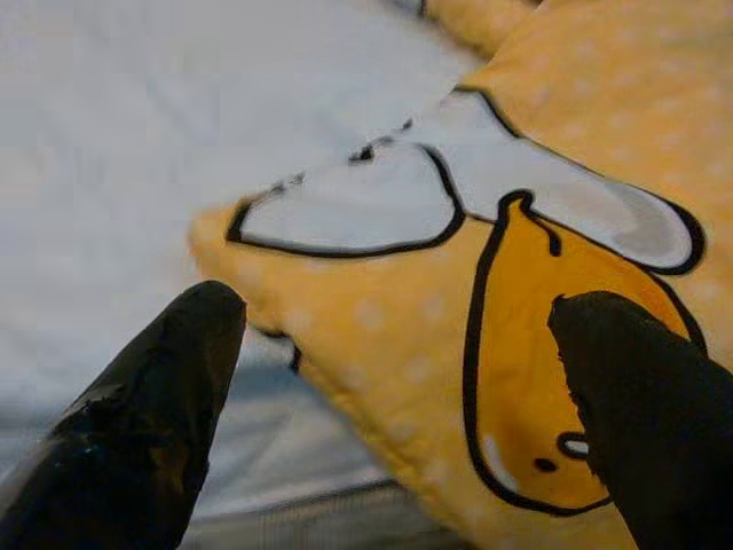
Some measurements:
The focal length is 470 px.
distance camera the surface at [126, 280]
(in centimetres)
21.9 cm
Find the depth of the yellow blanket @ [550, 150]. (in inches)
10.3 in
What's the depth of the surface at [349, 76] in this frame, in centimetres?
32.8 cm
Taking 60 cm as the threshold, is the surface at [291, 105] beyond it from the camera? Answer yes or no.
no
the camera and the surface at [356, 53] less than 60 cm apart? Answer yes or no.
yes
